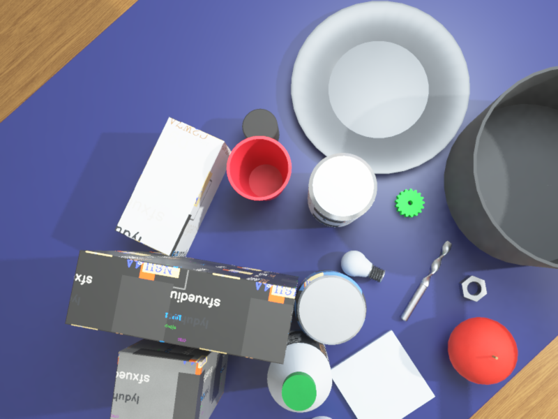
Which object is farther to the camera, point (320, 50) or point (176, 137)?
point (320, 50)

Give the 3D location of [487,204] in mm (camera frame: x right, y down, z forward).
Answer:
(244, -5, 598)

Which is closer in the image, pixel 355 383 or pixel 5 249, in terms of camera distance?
pixel 355 383

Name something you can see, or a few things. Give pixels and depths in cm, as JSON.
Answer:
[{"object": "can", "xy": [341, 189], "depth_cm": 48.9}, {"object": "box", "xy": [175, 189], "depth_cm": 54.5}, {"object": "tile", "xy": [381, 380], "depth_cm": 58.4}, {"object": "bulb", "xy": [360, 266], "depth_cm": 57.5}]

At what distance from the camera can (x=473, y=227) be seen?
21.53 inches

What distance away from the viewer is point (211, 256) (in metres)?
0.61

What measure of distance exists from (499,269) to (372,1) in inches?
13.83

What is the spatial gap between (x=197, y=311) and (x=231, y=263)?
0.22 meters

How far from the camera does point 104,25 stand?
56.83 inches

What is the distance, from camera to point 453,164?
0.57 m

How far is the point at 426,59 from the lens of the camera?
2.014ft

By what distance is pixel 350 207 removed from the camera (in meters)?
0.49

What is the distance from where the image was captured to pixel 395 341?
0.59 m

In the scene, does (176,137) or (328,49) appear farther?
(328,49)

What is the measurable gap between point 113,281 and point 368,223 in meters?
0.32

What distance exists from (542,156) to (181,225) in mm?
425

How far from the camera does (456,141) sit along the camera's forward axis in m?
0.60

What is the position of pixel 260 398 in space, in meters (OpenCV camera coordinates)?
(-0.022, 0.220, 0.594)
